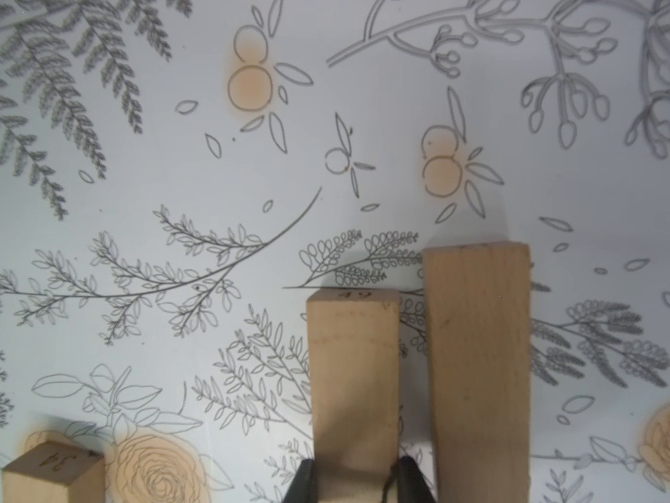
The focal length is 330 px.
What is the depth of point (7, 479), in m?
0.110
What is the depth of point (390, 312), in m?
0.083
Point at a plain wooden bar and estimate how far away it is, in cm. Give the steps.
Location: (479, 321)
Edge pixels: (430, 389), (529, 385)
Size in pixels = sqrt((529 - 430)^2 + (389 - 385)^2) = 99 px
True size: about 2.5 cm
Distance = focal length * true size / size in pixels = 330 * 2.5 / 99 = 8.3 cm
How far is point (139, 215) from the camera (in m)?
0.103
